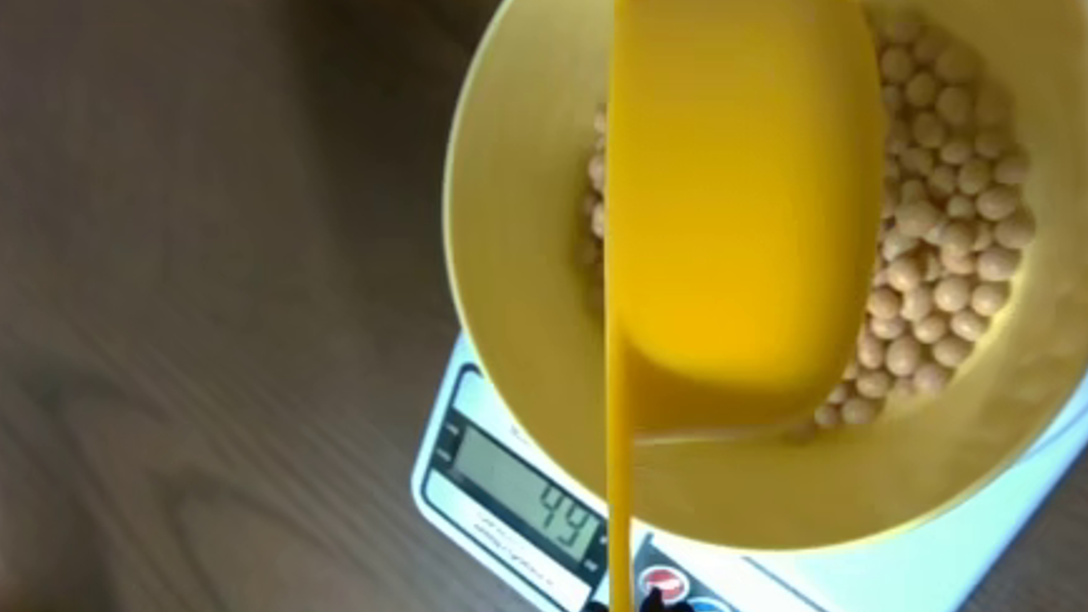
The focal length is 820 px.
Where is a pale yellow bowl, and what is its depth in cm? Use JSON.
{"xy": [760, 495], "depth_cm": 15.8}
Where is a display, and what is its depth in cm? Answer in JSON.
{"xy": [527, 495], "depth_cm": 24.6}
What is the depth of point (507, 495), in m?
0.25
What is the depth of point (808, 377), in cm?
9.2
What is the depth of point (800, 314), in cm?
9.0
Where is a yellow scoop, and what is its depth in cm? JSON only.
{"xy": [745, 104], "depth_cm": 8.7}
